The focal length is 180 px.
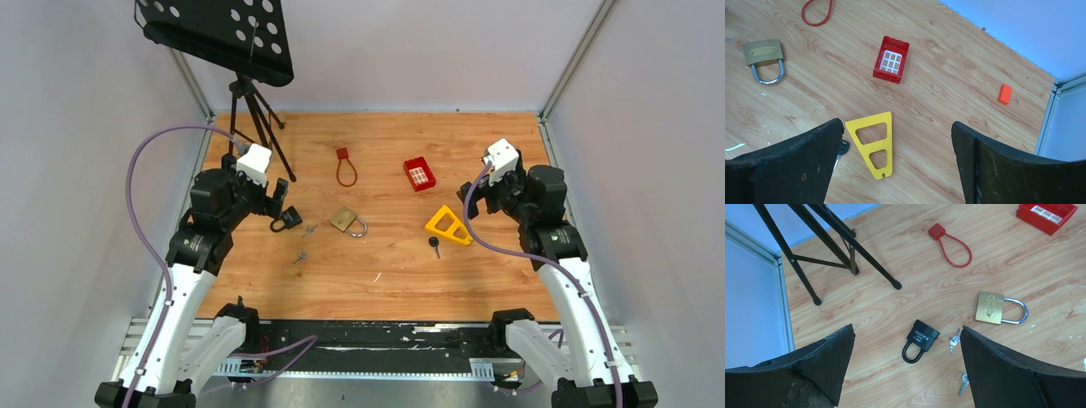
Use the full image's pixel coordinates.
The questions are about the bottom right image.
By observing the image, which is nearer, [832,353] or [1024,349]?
[832,353]

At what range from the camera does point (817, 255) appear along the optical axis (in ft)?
1.78

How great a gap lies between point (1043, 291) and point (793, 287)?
628mm

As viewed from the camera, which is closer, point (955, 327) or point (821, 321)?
point (955, 327)

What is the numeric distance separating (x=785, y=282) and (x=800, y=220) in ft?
0.61

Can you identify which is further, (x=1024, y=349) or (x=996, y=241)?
(x=996, y=241)

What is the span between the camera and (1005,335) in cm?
37.4

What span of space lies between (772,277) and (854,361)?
39.8cm

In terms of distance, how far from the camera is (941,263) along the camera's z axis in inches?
17.93

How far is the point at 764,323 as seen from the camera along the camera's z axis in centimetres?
46.9

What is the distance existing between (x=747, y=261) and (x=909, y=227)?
18.00 inches

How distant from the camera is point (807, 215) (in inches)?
11.95

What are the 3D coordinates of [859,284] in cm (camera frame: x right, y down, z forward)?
(-12.8, -6.2, 48.1)

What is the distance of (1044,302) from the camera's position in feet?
1.25

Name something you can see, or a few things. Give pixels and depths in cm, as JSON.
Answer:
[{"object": "silver key", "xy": [954, 341], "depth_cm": 38.7}, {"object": "black lock", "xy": [920, 340], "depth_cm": 37.7}, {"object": "brass lock", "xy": [991, 307], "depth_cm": 38.2}, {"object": "tabletop", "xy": [895, 382], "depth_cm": 38.6}]

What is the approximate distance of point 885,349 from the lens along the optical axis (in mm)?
413

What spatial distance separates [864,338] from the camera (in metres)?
0.43

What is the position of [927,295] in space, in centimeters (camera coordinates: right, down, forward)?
(4.4, -2.9, 43.5)
